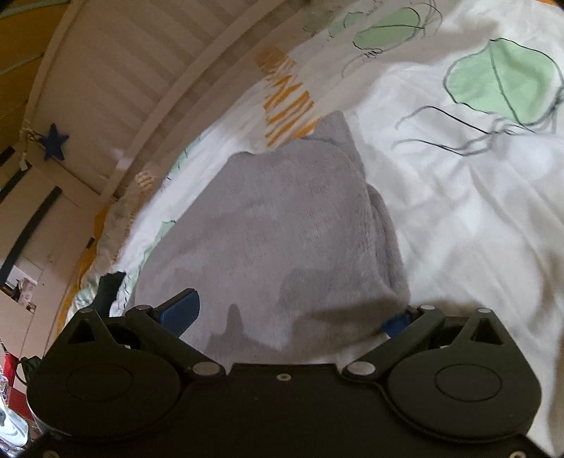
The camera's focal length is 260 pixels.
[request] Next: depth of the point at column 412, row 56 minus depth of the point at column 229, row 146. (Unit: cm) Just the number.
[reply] -31.1
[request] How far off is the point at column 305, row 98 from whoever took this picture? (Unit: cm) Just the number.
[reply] 36.2
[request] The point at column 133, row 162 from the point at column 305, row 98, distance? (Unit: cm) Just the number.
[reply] 123.5
